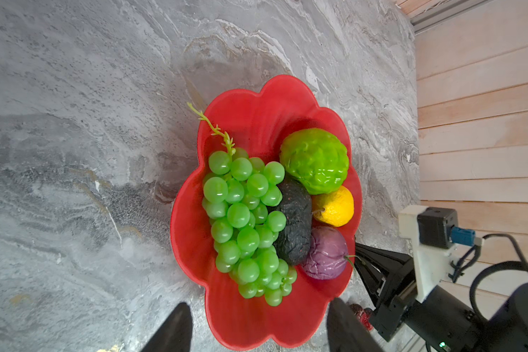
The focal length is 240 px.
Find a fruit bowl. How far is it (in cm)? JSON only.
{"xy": [264, 115], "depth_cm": 25.2}
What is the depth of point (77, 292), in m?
0.17
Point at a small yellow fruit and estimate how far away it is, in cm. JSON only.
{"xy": [331, 206], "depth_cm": 27.4}
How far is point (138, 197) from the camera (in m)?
0.20
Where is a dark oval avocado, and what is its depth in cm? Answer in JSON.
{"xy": [293, 241], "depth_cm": 24.4}
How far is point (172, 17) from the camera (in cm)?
22.3
